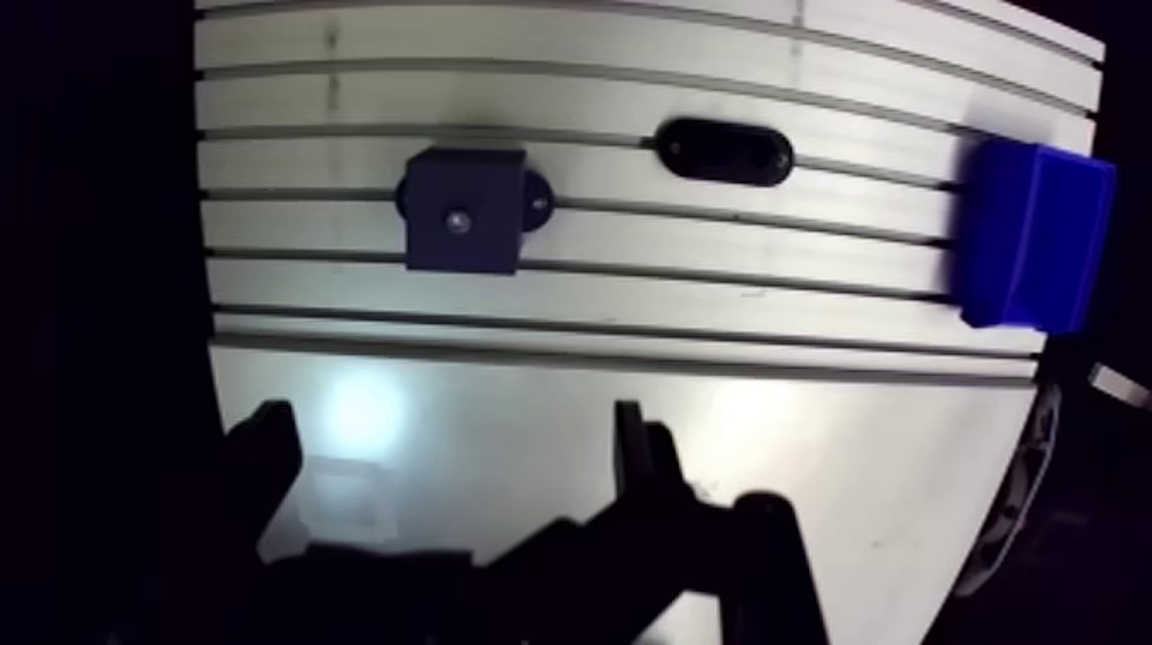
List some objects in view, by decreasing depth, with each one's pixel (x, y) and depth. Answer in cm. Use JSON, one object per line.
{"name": "blue plastic bin", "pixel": [1032, 222], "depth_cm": 49.6}
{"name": "black oval plastic part", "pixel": [690, 148], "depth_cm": 45.9}

